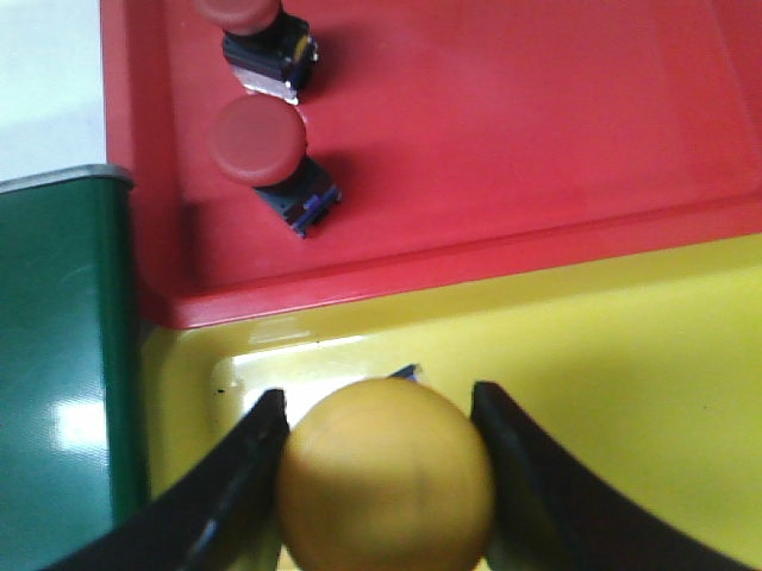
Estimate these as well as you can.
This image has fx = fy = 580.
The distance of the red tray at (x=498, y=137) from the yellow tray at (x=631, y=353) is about 12.2 centimetres.
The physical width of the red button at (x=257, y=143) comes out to 3.7 centimetres.
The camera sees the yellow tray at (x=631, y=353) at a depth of 27.1 centimetres.
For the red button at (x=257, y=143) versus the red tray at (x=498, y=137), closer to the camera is the red button.
